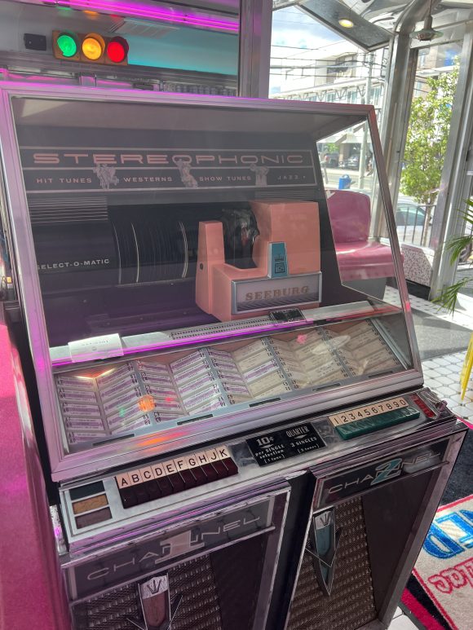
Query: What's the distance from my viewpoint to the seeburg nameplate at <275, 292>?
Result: 1.32m
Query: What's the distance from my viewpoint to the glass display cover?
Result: 1.32m
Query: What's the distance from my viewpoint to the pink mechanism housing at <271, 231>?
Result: 1.32m
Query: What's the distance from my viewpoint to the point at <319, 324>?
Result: 1.32m
